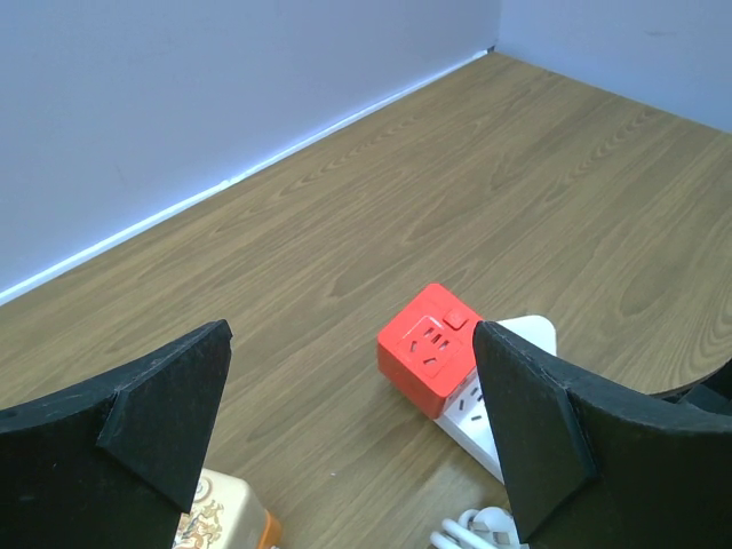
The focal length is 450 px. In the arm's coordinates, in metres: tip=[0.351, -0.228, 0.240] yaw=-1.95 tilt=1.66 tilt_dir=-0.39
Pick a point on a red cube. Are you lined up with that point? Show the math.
Red cube: at (429, 348)
Going straight down, the gripper lands at: (387, 526)
Error right in the image ≈ 0.036 m
Error up in the image ≈ 0.076 m
Image right, in the arm's axes = (cos(yaw), sin(yaw)) = (cos(-1.95), sin(-1.95)) = (-0.370, -0.929)
Image up, in the arm's axes = (-sin(yaw), cos(yaw)) = (0.929, -0.370)
Move = error right × image right + error up × image up = 0.036 × (-0.370, -0.929) + 0.076 × (0.929, -0.370) = (0.057, -0.062) m
Target = tip + move = (0.351, -0.228) + (0.057, -0.062) = (0.408, -0.290) m
Distance to move = √(0.057² + (-0.062)²) = 0.084 m
Lined up (within 0.02 m)? 0.084 ≥ 0.02, so no
